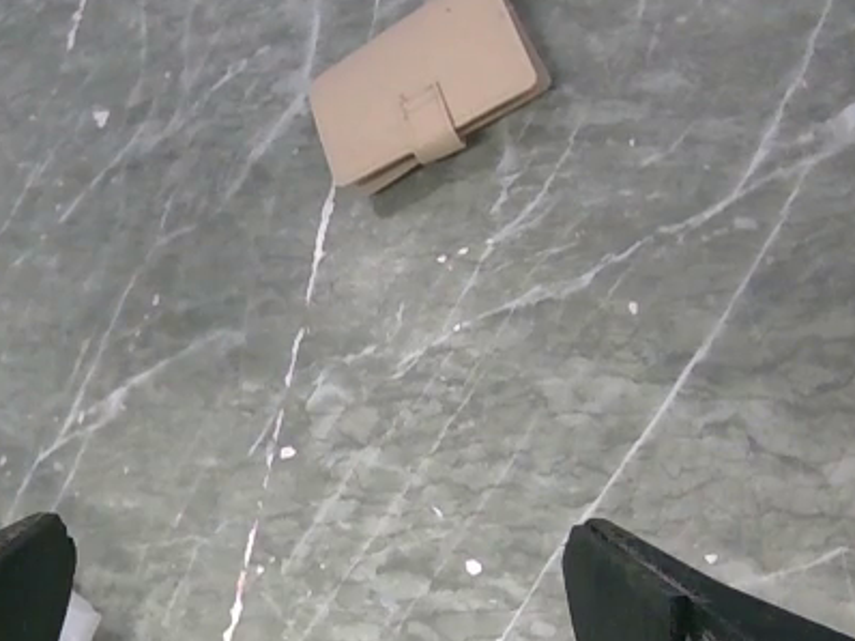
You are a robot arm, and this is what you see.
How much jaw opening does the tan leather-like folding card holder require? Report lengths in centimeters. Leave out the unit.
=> 10.5
